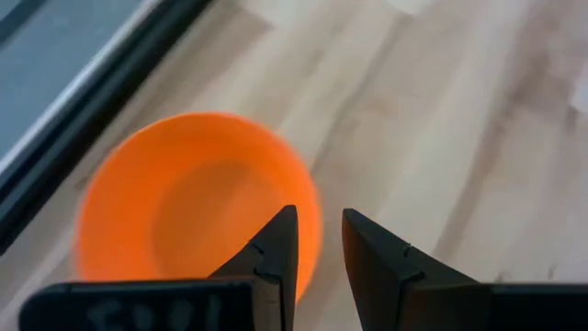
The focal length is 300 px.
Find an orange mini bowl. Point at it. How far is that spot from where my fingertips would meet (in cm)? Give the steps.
Where the fingertips would meet: pixel (324, 220), depth ≈ 11.0 cm
Orange mini bowl: pixel (200, 177), depth ≈ 18.9 cm
Ahead = object depth - fingertip depth = 18.9 - 11.0 = 7.9 cm
Right of the fingertips ≈ -7.1 cm
Down from the fingertips ≈ -1.3 cm
Straight-line distance = sqrt(ahead^2 + right^2 + down^2) = sqrt(7.9^2 + (-7.1)^2 + (-1.3)^2) = 10.7 cm
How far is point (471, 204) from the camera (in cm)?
20.3
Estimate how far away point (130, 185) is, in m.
0.159
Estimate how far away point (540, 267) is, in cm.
19.6
